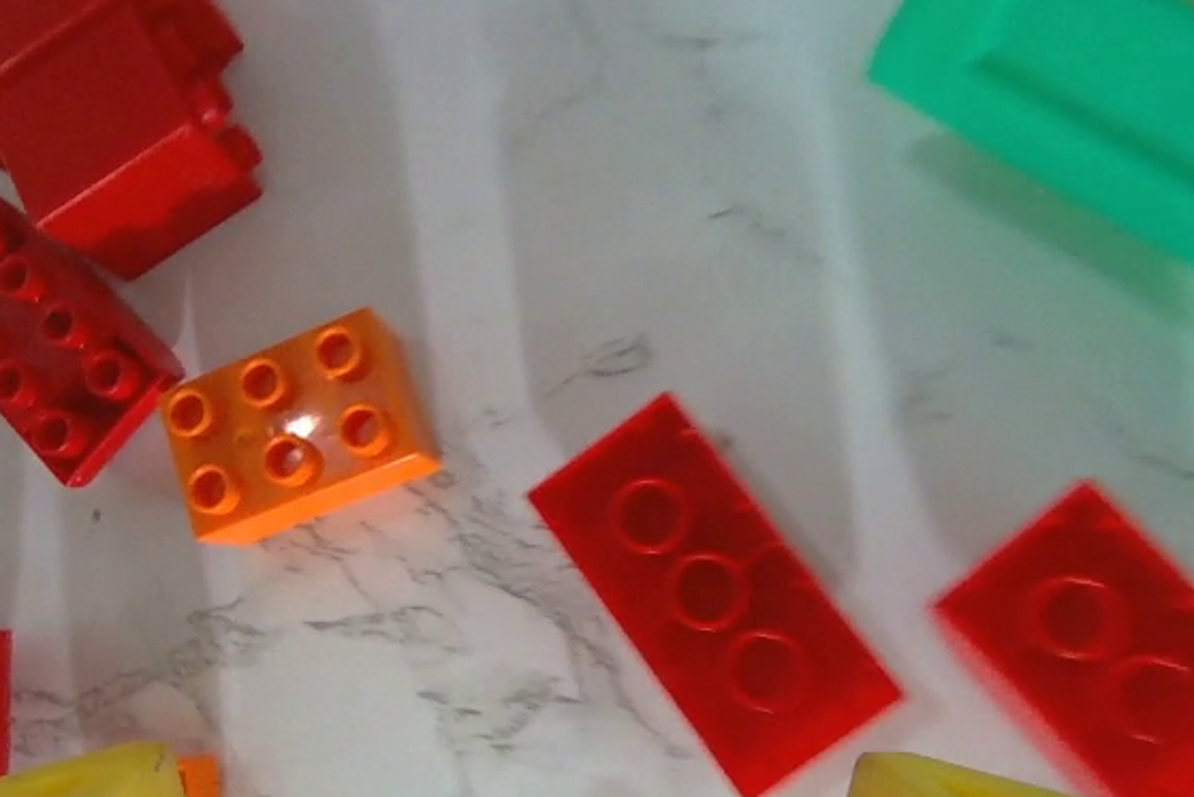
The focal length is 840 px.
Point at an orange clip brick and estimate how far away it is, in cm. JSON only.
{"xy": [308, 428], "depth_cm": 16.1}
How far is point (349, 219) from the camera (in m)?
0.187
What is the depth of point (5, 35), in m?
0.172
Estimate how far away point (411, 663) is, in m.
0.171
